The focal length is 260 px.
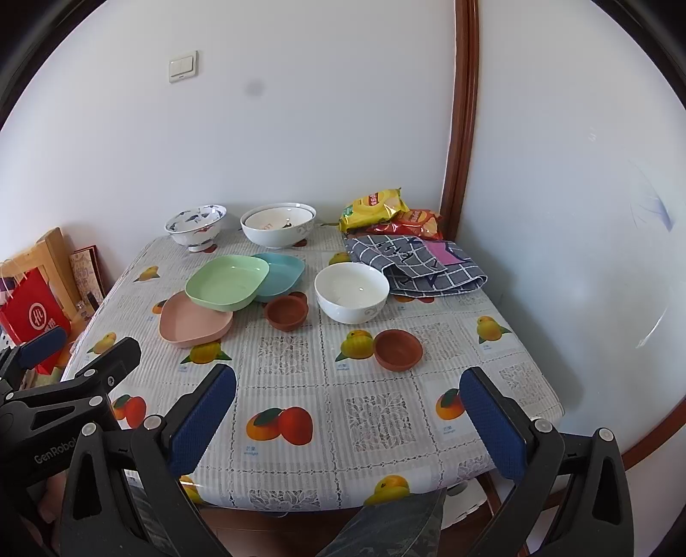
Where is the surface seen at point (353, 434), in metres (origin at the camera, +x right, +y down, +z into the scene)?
(0.005, 0.173, 0.288)

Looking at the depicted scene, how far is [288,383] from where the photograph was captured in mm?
340

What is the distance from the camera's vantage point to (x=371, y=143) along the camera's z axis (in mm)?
674

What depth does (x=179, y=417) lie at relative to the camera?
0.067 meters

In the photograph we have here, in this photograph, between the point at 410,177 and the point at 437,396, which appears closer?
the point at 437,396

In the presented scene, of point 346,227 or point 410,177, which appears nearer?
point 346,227

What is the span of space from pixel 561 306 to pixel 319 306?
0.506 m

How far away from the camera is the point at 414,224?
64.7cm

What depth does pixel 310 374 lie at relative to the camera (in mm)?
353

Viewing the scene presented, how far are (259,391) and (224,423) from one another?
6.7 centimetres

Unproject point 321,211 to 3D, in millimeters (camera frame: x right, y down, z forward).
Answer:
(-82, -246, 769)

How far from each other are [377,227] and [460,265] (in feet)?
0.819

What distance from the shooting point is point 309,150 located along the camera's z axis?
0.659 m

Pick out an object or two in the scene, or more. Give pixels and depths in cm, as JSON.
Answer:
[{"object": "green plate", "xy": [227, 282], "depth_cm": 45.9}, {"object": "white bowl", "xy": [351, 292], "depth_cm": 46.9}]

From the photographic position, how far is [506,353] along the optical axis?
0.389 m

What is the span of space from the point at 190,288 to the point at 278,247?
0.841 feet

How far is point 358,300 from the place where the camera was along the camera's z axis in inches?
18.17

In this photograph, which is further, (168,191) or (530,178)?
(168,191)
